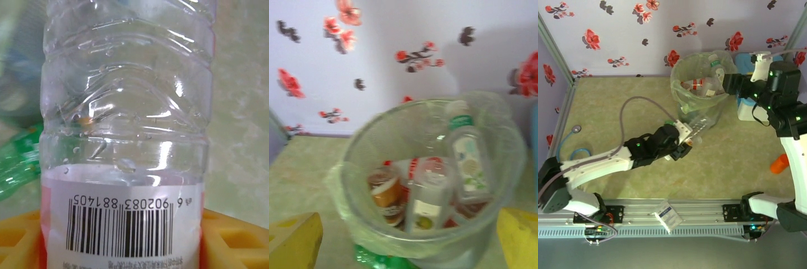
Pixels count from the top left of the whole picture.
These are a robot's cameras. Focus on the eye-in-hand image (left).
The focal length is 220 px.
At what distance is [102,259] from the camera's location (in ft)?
0.195

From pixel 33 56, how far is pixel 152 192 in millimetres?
179

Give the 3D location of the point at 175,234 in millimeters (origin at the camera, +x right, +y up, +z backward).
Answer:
(12, -29, -65)

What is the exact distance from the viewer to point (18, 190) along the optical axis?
27.7cm

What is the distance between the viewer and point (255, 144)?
31.1 centimetres

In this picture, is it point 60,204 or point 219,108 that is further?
point 219,108

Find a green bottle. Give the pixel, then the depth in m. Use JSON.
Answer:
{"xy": [2, 168], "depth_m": 0.250}

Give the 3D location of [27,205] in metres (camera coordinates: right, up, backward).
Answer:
(-0.136, -0.090, -0.269)

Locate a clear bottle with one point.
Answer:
[126, 128]

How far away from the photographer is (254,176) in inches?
11.46

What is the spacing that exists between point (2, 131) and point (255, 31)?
46.2 centimetres

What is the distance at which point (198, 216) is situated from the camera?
0.072 m

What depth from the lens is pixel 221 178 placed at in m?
0.290

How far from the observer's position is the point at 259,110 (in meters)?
0.335

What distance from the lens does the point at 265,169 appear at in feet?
0.971

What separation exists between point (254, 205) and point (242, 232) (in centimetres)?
23.7

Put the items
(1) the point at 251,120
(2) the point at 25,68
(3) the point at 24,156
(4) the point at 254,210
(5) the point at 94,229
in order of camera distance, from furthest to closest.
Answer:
(1) the point at 251,120
(4) the point at 254,210
(3) the point at 24,156
(2) the point at 25,68
(5) the point at 94,229

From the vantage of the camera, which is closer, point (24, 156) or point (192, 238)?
point (192, 238)

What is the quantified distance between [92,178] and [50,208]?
0.056ft
